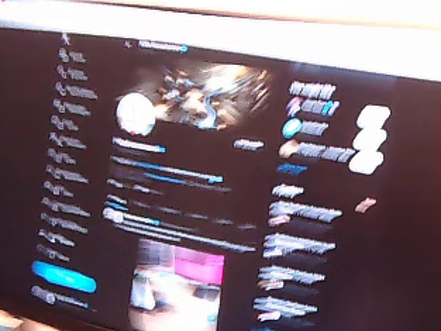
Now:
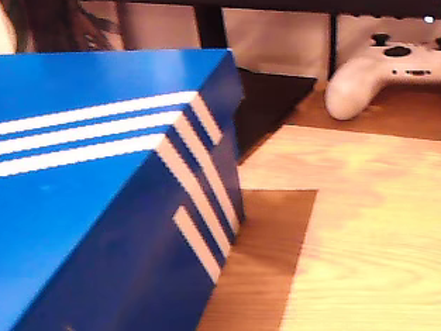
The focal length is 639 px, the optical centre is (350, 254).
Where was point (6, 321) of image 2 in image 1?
out of view
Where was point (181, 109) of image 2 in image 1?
out of view
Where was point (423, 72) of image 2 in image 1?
out of view
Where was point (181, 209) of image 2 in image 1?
out of view
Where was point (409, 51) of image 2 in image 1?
out of view
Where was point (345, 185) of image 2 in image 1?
out of view
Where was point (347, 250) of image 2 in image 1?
out of view
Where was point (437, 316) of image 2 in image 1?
out of view
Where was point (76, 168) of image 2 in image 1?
out of view
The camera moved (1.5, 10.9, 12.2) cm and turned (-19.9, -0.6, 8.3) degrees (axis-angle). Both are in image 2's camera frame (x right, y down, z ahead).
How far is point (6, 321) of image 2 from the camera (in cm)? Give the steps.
Same point in image 1: out of view, so can't triangulate
Depth ≈ 18.0 cm
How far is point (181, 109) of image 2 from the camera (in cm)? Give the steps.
Same point in image 1: out of view, so can't triangulate
Depth ≈ 30.1 cm
